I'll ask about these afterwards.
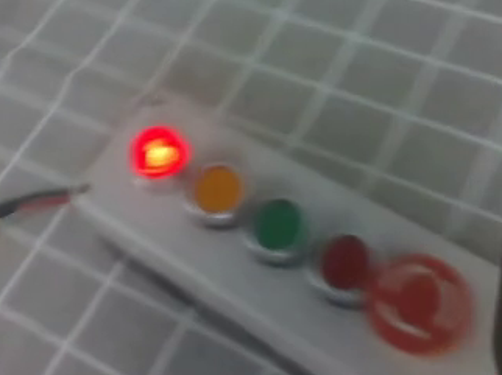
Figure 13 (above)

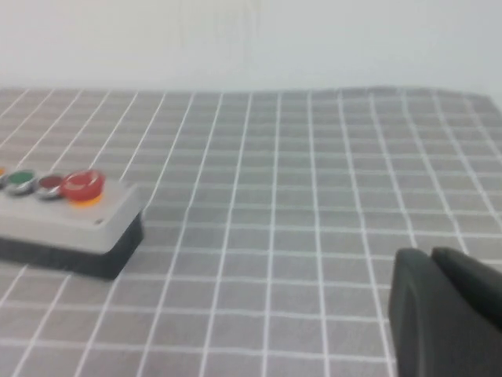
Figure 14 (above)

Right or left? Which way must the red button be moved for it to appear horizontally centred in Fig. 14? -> right
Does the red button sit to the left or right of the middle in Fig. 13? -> right
